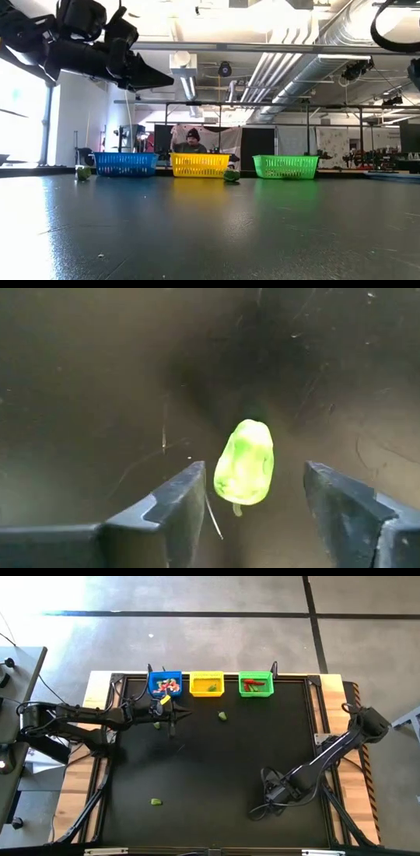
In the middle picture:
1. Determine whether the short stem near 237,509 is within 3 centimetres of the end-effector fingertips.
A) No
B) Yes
A
